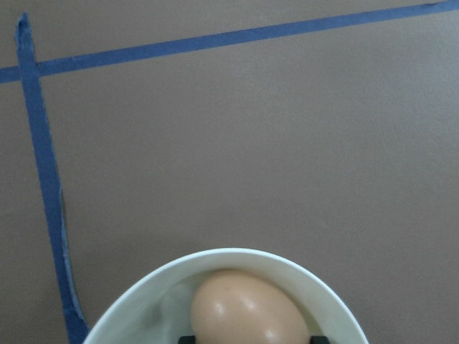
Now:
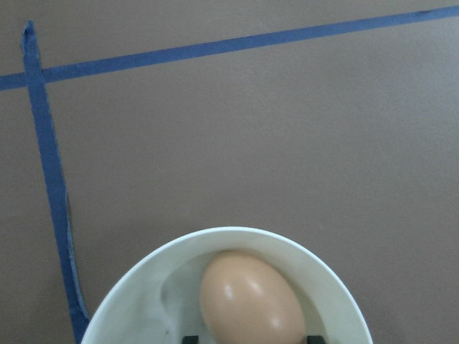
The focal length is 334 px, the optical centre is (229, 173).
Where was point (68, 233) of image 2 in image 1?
[62, 231]
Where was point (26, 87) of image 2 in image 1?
[20, 81]
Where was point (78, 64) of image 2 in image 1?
[73, 58]
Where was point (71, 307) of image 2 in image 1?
[65, 307]
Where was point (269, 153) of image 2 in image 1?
[270, 148]
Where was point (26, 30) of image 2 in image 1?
[20, 22]
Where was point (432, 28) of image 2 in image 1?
[437, 21]
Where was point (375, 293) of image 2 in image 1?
[379, 293]
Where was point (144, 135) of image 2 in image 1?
[141, 130]
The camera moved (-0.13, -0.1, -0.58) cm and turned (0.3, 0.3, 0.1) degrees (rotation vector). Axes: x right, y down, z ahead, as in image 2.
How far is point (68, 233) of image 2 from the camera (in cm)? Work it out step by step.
In image 1: (62, 231)
Lens distortion: small
Without the rotation = (62, 231) rotated by (-0.3, -0.3, -0.1) degrees = (60, 233)
Parallax in x = 60 - 68 = -8 px, too small to triangulate
Depth ≈ 17.5 cm
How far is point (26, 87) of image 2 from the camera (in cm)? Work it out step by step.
In image 1: (20, 81)
Lens distortion: small
Without the rotation = (20, 81) rotated by (-0.3, -0.3, -0.1) degrees = (18, 83)
Parallax in x = 18 - 26 = -8 px, too small to triangulate
Depth ≈ 19.6 cm
